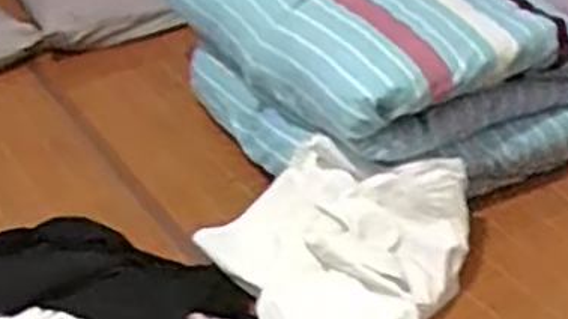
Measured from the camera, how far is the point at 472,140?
1.417 m

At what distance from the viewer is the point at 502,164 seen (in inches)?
56.74

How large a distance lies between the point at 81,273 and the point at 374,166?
1.418 feet

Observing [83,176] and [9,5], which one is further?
[9,5]

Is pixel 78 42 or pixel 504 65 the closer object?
pixel 504 65

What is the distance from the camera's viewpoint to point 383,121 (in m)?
1.283

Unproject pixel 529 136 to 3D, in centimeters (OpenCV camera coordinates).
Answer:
(37.0, -3.5, 142.9)

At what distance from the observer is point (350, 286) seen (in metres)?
1.230

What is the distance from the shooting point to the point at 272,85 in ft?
4.686

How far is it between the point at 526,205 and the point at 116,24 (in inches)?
38.58

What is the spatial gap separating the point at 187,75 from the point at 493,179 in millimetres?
684

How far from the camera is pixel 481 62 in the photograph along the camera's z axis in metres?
1.293

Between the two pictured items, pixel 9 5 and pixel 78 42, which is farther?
pixel 9 5

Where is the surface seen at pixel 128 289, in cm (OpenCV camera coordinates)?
(-20.4, 17.1, 124.8)

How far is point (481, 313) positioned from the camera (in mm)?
1284

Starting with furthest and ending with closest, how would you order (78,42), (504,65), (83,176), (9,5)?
(9,5)
(78,42)
(83,176)
(504,65)

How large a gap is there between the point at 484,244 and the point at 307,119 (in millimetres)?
328

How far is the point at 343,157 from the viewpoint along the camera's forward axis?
1.365 meters

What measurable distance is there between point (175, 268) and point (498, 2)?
0.621 metres

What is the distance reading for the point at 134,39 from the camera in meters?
2.043

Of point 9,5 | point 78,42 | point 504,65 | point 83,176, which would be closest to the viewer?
point 504,65

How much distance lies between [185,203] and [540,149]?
66.2 centimetres

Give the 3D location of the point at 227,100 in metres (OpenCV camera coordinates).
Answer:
(-0.097, -0.101, 1.654)
